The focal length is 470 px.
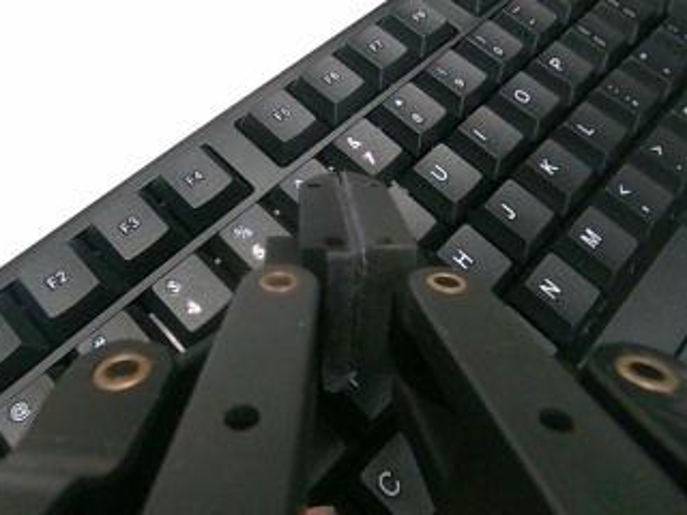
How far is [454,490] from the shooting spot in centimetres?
6.6

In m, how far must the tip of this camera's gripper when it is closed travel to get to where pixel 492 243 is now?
0.041

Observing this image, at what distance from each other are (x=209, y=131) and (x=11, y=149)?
6.5 cm

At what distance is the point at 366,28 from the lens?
138mm

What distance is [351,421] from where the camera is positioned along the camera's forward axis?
9.2cm

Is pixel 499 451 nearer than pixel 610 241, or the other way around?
pixel 499 451

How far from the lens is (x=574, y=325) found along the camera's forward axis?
10.8 cm

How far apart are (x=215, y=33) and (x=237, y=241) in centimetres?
9.8

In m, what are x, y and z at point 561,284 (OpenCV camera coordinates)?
(0.050, 0.006, 0.111)

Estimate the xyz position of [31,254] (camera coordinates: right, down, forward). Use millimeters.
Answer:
(-69, -1, 98)

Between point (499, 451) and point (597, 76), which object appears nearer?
point (499, 451)

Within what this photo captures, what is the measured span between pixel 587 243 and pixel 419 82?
6.1cm

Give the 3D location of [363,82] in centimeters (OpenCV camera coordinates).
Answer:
(0.5, -4.8, 12.8)

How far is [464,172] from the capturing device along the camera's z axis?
0.120 m

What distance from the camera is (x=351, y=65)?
0.134 metres

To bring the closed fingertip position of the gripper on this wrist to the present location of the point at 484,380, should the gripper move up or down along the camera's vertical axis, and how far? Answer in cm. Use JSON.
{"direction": "down", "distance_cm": 2.0}

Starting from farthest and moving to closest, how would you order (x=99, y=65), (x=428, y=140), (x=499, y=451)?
(x=99, y=65) > (x=428, y=140) > (x=499, y=451)

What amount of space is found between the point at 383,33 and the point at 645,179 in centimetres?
8.1

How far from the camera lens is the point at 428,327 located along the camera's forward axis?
2.68 inches

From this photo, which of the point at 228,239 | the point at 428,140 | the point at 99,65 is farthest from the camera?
the point at 99,65

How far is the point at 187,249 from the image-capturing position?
103 mm

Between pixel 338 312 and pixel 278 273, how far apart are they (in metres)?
0.014

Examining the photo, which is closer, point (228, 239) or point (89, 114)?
point (228, 239)

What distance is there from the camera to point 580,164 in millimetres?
126

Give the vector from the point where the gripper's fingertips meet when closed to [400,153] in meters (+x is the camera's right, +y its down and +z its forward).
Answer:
(0.018, -0.022, 0.012)

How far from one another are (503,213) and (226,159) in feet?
0.228

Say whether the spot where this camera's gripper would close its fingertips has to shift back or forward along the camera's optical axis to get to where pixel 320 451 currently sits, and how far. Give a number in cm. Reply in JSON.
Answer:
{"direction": "back", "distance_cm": 1.9}
